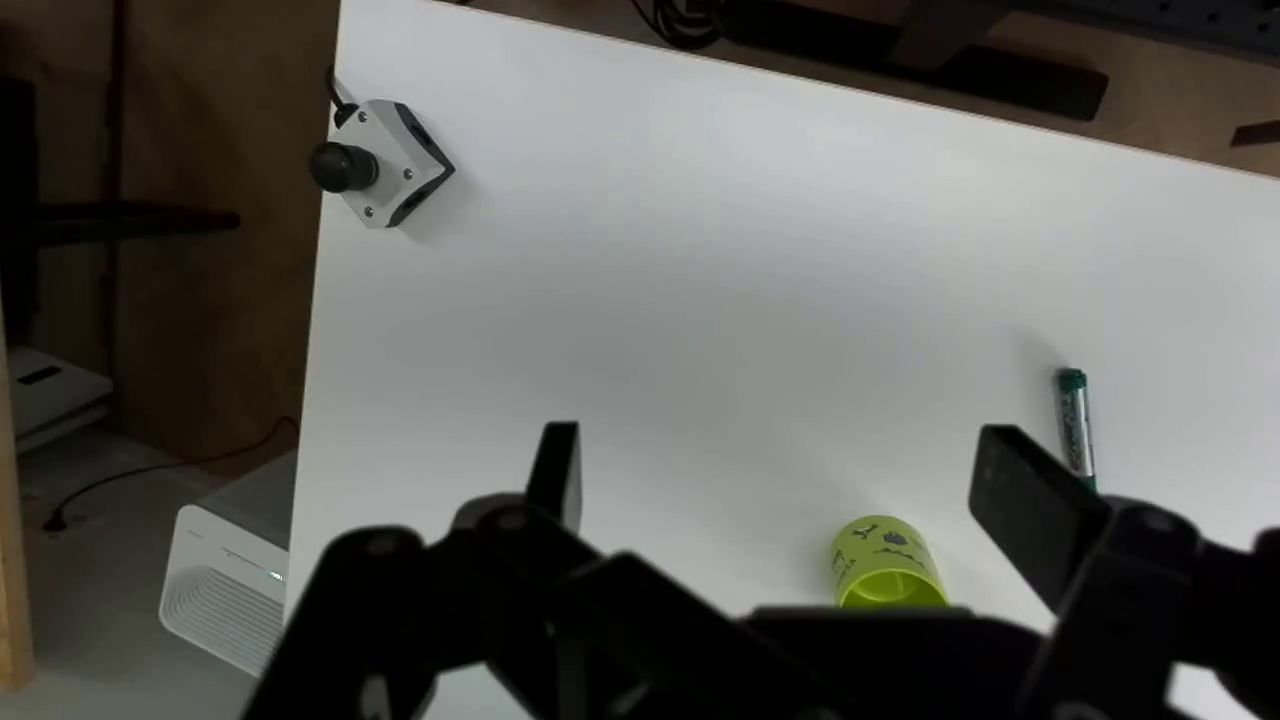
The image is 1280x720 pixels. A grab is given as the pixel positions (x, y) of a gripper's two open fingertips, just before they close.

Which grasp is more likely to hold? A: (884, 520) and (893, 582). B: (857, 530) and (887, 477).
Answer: A

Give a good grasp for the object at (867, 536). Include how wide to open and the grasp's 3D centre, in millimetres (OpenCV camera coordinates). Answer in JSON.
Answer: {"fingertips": [[830, 584], [948, 576]], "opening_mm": 90, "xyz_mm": [195, 173, 584]}

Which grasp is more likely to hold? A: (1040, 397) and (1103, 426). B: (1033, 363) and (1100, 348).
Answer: A

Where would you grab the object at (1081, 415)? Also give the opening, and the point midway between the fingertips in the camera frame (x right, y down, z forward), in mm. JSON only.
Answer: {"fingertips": [[1044, 419], [1098, 411]], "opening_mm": 40, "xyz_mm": [343, 42, 589]}

